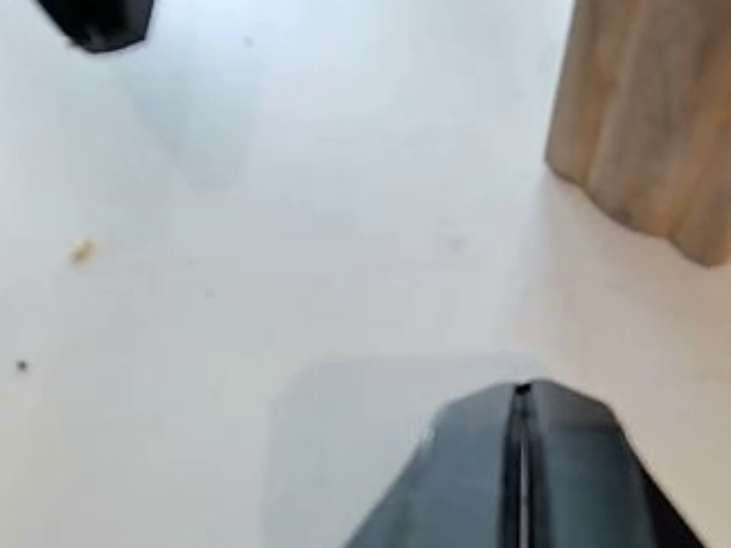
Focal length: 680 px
1. If you measured from the camera, would the surface at (247, 62) or the surface at (339, 179) be closer? Use a full sentence.
Measured from the camera, the closer of the surface at (247, 62) and the surface at (339, 179) is the surface at (339, 179).
2. Which lies at a shorter distance from the camera: the surface at (229, 55) or the surface at (677, 131)? Use a full sentence.
Of the surface at (677, 131) and the surface at (229, 55), the one nearer the lens is the surface at (677, 131).
3. In this picture, how far from the camera is the surface at (86, 231)? Use cm. A rough figure will do. Use a full sentence.
From the viewpoint of this photo, the surface at (86, 231) is 13 cm away.
